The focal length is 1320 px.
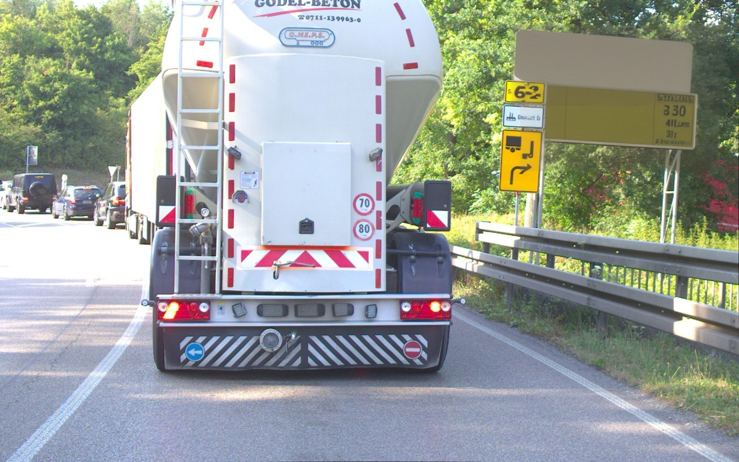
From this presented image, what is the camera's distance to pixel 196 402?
32.4 ft

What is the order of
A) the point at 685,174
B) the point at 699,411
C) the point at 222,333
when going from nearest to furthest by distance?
the point at 699,411 → the point at 222,333 → the point at 685,174

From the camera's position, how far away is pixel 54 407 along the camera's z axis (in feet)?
30.2

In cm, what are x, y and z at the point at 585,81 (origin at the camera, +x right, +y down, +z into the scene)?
(354, -233, 2139)

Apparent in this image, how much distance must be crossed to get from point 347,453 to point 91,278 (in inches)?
624

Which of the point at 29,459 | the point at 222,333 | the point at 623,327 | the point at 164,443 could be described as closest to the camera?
the point at 29,459

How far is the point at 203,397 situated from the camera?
33.9 feet

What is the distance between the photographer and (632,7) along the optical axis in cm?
2728

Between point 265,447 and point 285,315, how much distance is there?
2.72 metres

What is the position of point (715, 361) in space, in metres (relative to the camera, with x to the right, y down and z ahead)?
(3.14, 1.21, 11.87)

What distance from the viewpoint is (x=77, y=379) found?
34.9ft

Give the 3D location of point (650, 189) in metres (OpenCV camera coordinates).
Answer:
(6.71, -0.86, 31.26)

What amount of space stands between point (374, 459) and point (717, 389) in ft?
11.8

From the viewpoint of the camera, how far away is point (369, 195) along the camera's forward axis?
10905 mm

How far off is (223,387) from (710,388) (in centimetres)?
383

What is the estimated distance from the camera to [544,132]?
62.7 feet

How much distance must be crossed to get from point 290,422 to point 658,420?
8.50ft

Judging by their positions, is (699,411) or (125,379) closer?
(699,411)

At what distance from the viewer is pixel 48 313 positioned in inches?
646

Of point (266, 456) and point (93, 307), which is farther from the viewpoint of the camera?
point (93, 307)

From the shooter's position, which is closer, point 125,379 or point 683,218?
point 125,379

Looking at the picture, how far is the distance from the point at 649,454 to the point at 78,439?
3502 millimetres

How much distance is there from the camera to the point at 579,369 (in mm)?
11935
